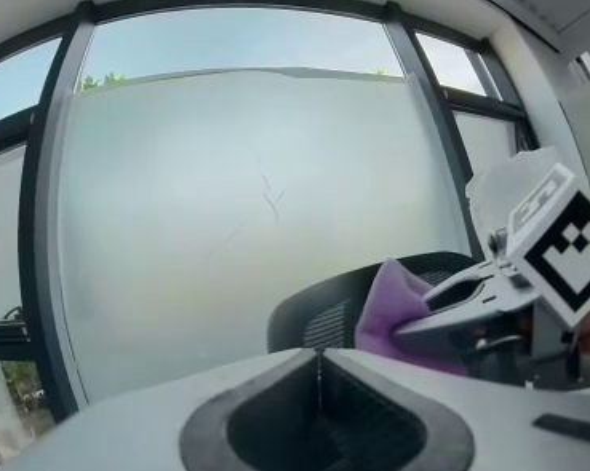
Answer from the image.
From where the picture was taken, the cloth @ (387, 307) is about 0.204 metres away.
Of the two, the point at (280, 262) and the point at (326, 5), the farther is the point at (326, 5).
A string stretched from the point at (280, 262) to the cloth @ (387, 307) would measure 0.629 metres.
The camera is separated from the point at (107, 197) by 0.733 metres.
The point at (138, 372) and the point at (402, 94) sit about 1.608 metres from each other.
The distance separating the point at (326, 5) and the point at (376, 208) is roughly 1.162 metres.
